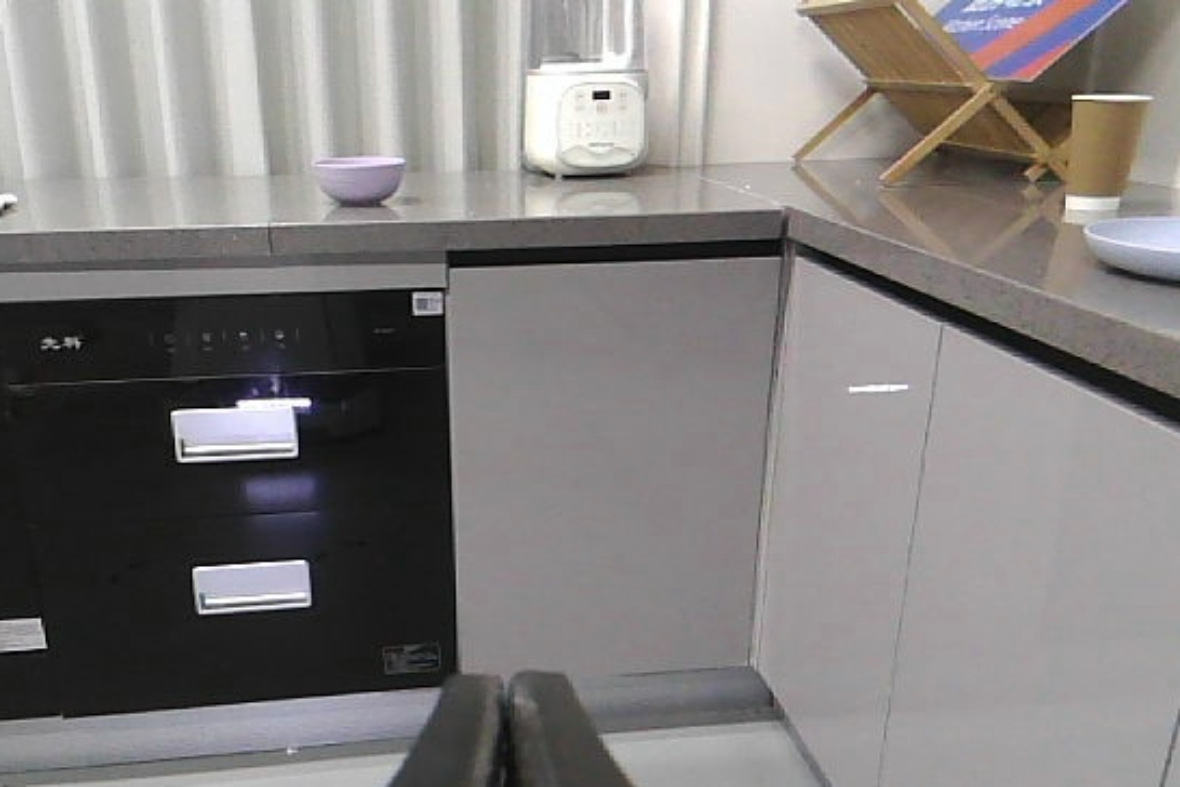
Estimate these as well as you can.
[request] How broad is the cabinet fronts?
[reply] approx. 0.46m
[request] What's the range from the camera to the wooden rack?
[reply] approx. 1.76m
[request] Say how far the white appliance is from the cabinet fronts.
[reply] approx. 0.62m
